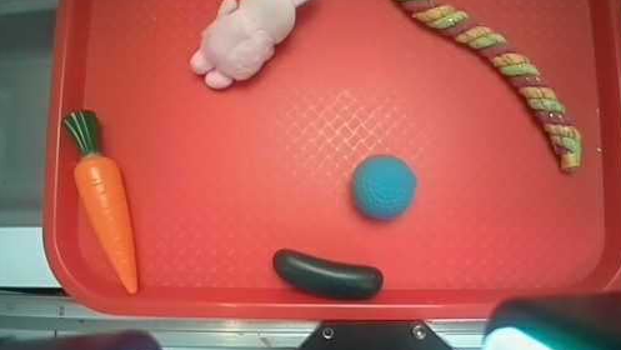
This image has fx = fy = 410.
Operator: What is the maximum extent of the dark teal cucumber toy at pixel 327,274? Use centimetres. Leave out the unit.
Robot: 6.9
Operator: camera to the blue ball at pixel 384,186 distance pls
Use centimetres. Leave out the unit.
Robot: 24.6
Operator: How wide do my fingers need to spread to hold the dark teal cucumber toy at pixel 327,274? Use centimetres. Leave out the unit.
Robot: 2.3
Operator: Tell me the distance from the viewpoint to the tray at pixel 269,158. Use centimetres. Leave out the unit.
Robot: 28.2
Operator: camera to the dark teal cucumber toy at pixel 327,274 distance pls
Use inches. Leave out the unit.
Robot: 10.3
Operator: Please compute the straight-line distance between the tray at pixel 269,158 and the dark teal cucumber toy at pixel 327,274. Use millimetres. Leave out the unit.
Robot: 89
